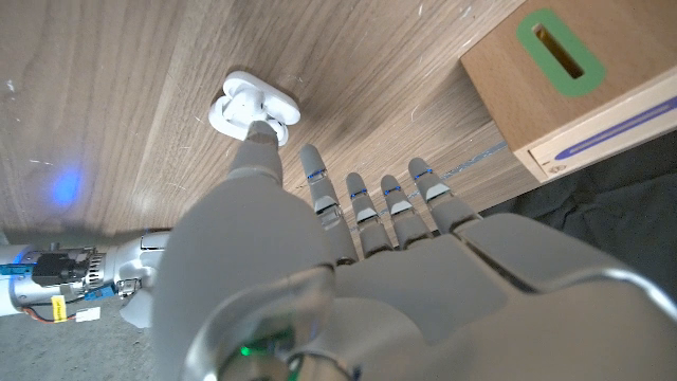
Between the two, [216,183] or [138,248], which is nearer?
[216,183]

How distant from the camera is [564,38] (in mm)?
145

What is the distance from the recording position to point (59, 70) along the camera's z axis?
0.490ft

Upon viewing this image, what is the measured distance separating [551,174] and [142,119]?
0.338 meters

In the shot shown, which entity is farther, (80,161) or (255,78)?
(80,161)

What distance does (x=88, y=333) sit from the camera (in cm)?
53.8

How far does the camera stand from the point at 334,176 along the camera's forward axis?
0.313 metres

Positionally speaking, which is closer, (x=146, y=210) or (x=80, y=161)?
(x=80, y=161)

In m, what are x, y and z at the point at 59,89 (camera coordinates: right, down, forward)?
(-0.184, -0.067, 0.159)

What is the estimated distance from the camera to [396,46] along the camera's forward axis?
6.88 inches

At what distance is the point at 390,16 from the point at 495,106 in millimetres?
93

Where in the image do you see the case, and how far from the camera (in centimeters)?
(249, 101), 17.3 centimeters

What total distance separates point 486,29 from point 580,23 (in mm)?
53

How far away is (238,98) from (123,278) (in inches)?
12.50

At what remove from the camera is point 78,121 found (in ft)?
0.593

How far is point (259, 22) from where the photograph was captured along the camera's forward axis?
5.76 inches

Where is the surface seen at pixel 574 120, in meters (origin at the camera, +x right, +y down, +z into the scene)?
(0.138, -0.040, 0.135)

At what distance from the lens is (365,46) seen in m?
0.171
